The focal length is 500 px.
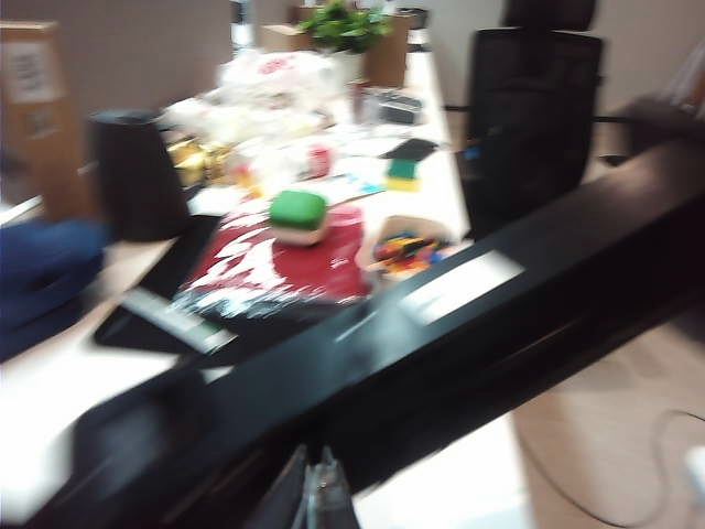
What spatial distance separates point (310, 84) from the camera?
3.898ft

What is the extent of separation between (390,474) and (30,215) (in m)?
0.802

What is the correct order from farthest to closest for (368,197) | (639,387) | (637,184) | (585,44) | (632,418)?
(639,387) > (632,418) > (585,44) > (368,197) > (637,184)

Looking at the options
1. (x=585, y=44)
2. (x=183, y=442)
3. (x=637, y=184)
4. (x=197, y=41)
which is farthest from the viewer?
(x=585, y=44)

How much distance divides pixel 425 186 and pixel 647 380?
1101 mm

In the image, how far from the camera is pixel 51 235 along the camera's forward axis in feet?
1.797

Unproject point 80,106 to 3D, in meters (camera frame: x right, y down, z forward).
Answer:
(-0.463, -0.263, 0.829)

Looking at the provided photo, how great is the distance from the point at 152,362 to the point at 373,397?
0.446 m

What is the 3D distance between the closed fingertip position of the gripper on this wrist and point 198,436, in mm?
52

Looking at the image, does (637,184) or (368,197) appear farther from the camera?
(368,197)

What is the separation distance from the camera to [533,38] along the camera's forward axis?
1212 millimetres

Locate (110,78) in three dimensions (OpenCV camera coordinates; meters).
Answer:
(-0.442, -0.329, 0.884)

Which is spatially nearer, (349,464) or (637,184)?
(349,464)

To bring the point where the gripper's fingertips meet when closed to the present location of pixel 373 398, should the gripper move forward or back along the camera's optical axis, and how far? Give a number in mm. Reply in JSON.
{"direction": "forward", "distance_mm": 39}

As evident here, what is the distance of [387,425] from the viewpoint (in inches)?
5.34

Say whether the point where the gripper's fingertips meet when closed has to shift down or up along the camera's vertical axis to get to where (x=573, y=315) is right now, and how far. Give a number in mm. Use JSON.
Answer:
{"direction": "up", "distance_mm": 24}

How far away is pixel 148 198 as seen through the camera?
0.716m

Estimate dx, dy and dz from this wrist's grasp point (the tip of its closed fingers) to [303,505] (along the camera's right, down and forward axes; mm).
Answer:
(0, 0, -15)

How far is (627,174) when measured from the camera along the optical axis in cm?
18.4

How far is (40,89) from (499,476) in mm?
614

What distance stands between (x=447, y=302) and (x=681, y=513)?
1.361 metres

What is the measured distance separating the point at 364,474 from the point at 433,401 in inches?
1.12

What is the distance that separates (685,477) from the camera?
48.91 inches

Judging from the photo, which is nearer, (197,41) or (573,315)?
(573,315)

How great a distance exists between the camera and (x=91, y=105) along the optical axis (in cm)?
85.4

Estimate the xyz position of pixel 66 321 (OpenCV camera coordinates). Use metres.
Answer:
(-0.326, 0.061, 0.555)

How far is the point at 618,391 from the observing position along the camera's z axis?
4.905 ft
